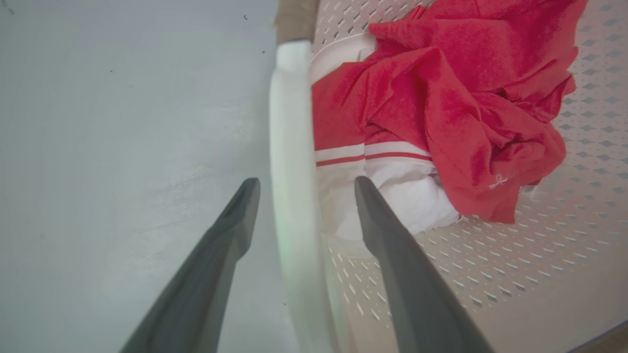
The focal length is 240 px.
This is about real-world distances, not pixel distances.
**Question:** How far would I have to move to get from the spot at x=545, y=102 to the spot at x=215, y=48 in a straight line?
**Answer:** roughly 29.2 cm

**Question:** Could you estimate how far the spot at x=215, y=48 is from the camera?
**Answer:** roughly 20.4 cm

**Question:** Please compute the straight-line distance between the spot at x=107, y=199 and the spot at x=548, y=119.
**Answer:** roughly 40.8 cm

